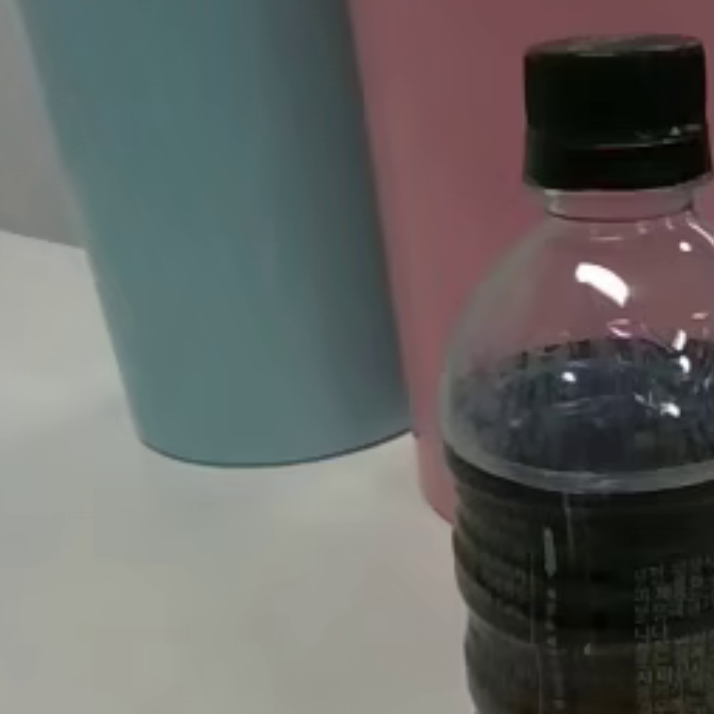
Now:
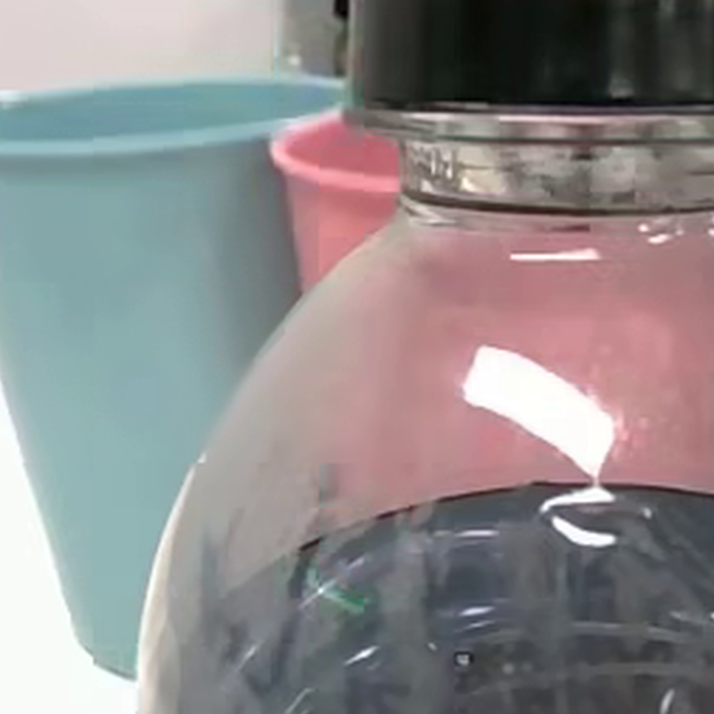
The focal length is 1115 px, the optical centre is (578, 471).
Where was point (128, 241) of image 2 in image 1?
out of view
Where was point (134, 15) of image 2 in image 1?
out of view
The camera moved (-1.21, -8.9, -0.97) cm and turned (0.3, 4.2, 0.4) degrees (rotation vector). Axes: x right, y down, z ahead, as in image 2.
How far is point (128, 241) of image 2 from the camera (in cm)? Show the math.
In image 1: out of view, so can't triangulate
Depth ≈ 36.9 cm
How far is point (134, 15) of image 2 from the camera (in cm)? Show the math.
In image 1: out of view, so can't triangulate
Depth ≈ 168.2 cm
